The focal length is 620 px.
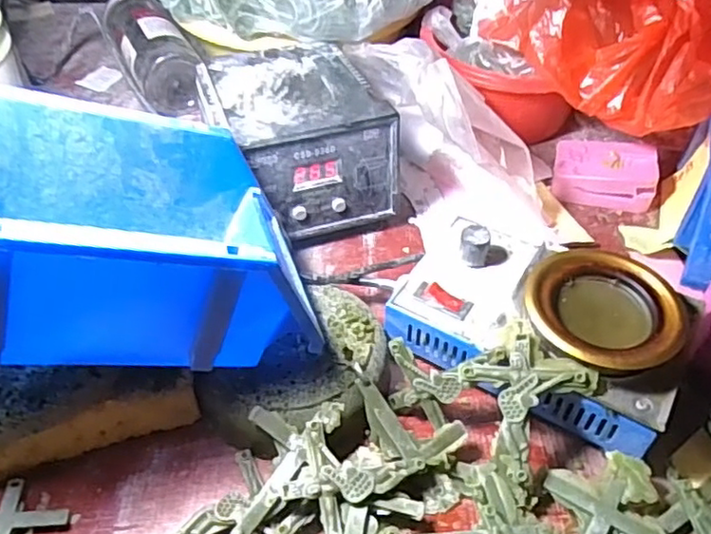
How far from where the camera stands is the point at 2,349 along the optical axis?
0.254 m

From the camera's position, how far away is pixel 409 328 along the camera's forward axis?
0.351m

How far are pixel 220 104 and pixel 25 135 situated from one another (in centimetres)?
13.2

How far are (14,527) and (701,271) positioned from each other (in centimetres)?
39.6

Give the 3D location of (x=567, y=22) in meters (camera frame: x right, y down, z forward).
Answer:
(0.153, -0.177, 0.451)

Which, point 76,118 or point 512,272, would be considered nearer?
point 76,118

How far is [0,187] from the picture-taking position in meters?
0.319

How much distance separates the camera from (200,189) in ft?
1.178

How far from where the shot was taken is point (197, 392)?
12.98 inches

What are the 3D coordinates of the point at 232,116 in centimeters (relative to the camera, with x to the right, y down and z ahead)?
(-7.8, -9.5, 39.2)

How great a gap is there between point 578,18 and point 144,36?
0.354 meters

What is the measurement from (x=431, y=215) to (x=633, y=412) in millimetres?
208

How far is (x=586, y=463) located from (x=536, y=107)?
0.956ft

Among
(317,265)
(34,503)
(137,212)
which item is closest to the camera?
(34,503)

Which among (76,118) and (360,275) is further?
(360,275)

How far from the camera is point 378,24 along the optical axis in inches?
18.66

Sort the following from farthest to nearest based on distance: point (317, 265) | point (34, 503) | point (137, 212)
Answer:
point (317, 265)
point (137, 212)
point (34, 503)

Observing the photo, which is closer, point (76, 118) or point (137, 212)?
point (76, 118)

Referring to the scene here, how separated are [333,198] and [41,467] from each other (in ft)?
0.761

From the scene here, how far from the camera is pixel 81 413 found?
1.004 ft

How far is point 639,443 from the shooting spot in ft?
0.993

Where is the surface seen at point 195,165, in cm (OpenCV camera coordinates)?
(-9.0, -5.7, 34.8)

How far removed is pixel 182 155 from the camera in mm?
341
